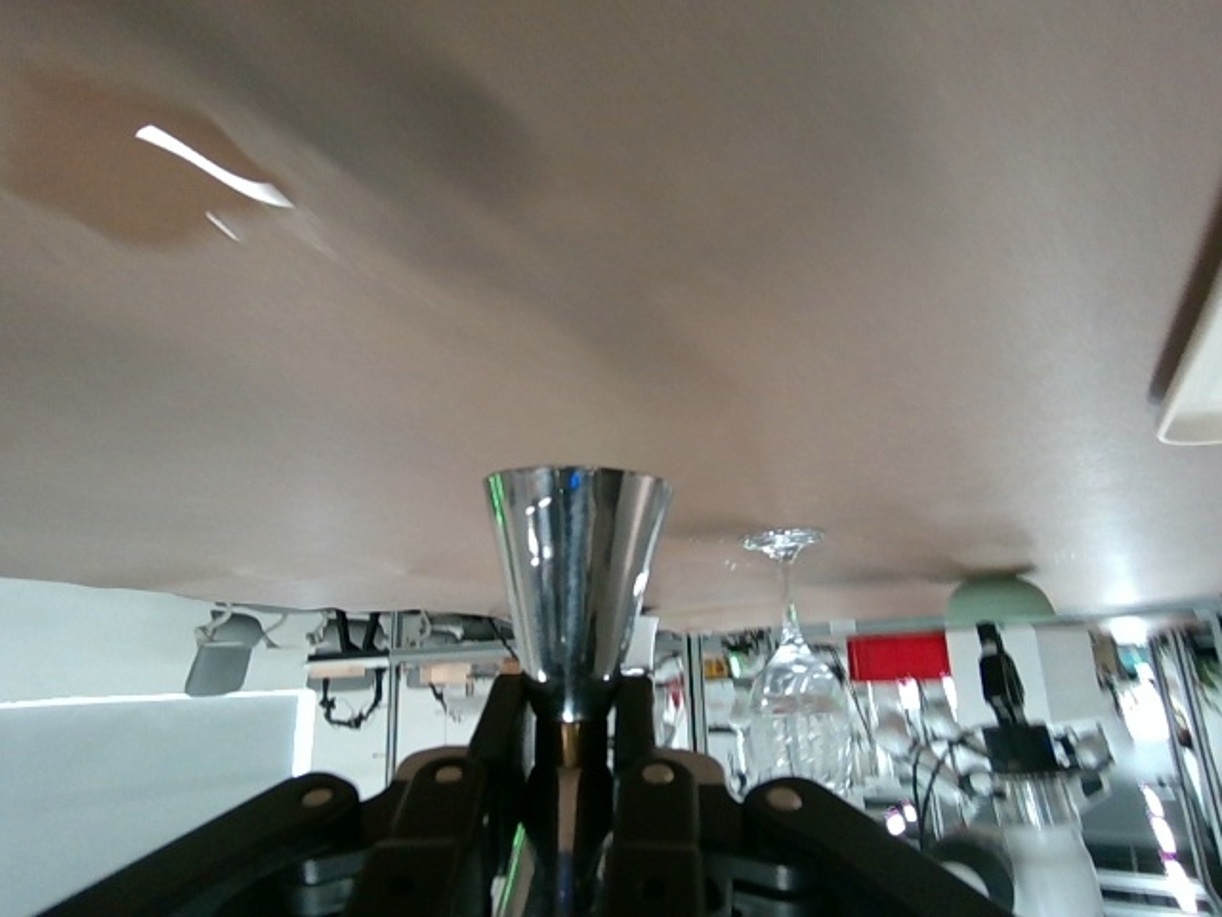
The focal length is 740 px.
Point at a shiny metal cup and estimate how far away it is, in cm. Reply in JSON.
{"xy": [579, 530], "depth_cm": 13.7}
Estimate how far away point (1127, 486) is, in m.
0.477
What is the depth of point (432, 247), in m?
0.188
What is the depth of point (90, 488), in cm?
38.6
